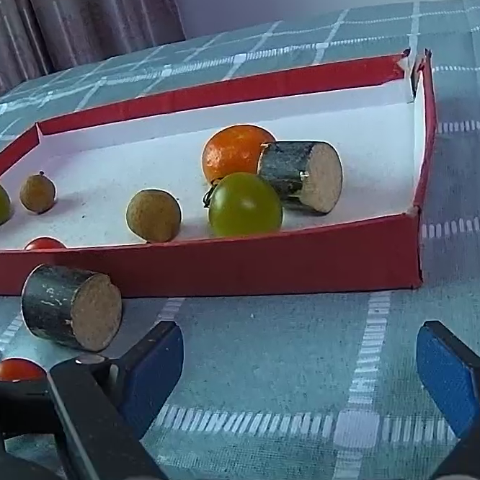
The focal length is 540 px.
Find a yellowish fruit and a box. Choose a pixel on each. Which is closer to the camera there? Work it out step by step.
Yellowish fruit: at (152, 212), depth ≈ 26.9 cm
Box: at (372, 107), depth ≈ 36.3 cm
Compare the depths: 26.9 < 36.3
Answer: yellowish fruit
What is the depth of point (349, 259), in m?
0.206
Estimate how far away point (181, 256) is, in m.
0.215
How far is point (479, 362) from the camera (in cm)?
9.8
